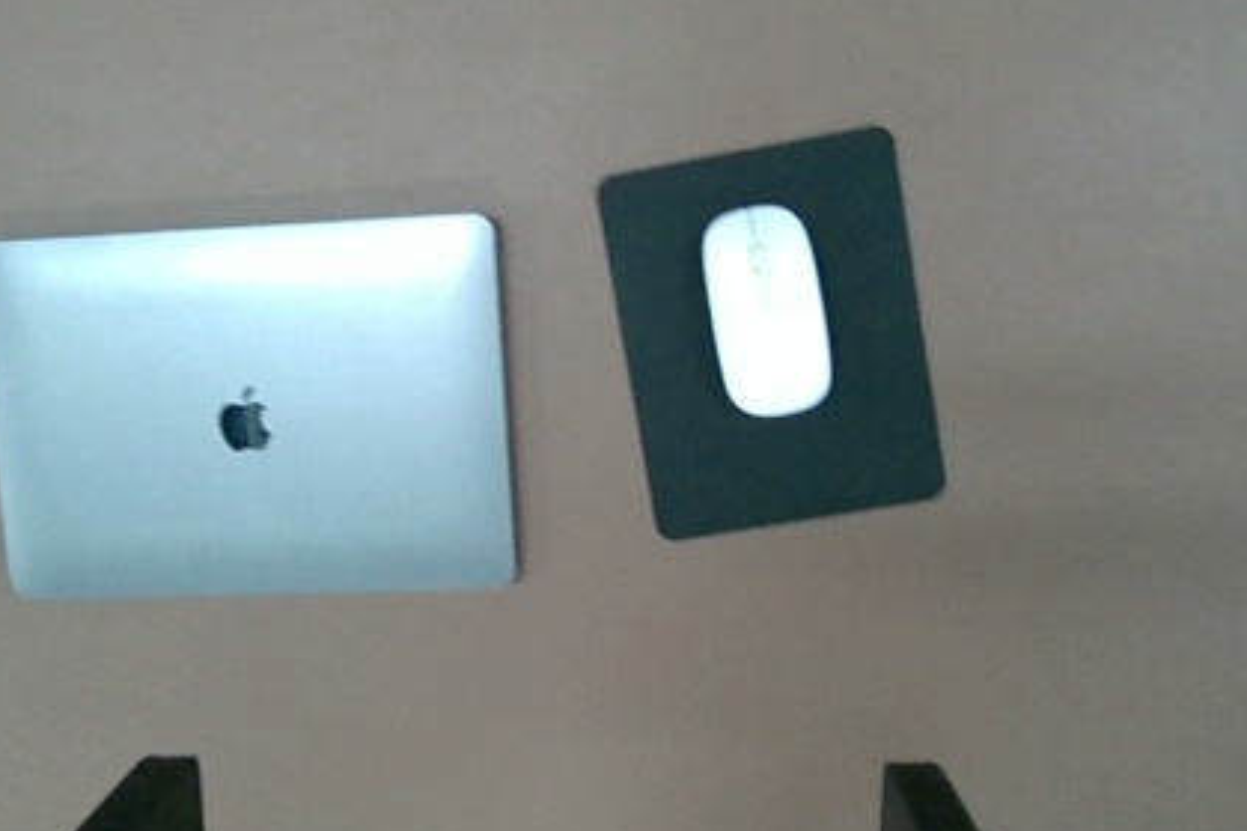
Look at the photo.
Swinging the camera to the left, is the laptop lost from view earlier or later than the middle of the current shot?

Later

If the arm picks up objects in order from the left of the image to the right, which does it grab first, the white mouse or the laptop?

The laptop

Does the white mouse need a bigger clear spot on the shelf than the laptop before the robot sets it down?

No

